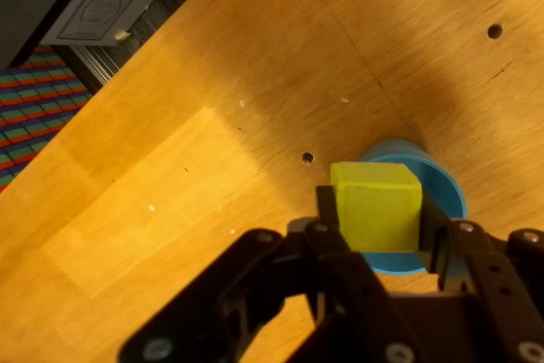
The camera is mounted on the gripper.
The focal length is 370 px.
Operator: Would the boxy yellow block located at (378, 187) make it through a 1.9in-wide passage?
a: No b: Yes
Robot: b: Yes
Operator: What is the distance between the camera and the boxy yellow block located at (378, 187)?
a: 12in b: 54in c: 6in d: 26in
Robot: c: 6in
